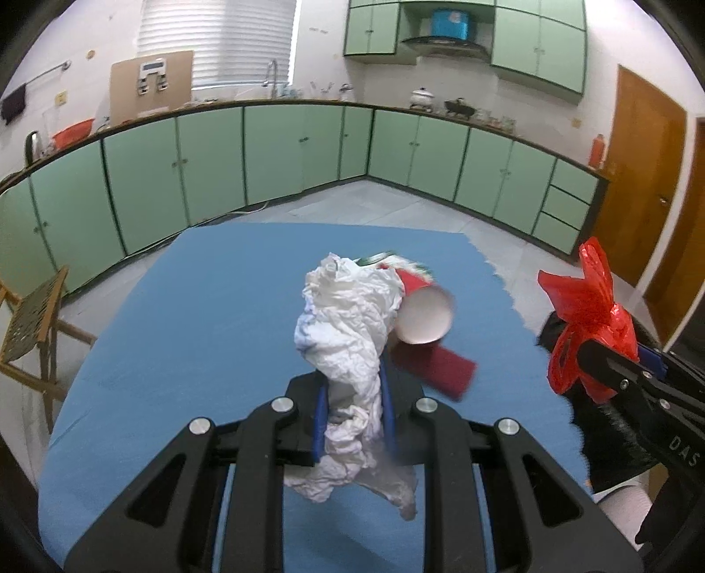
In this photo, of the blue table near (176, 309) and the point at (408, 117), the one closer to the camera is the blue table near (176, 309).
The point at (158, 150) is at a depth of 1.01 metres.
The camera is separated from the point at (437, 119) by 1.89 metres.
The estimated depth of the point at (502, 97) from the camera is 1.80 metres.
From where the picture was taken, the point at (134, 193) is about 1.01 metres away.
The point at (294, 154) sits 1.79 metres from the camera.
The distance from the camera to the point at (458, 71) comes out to 1.91 metres.
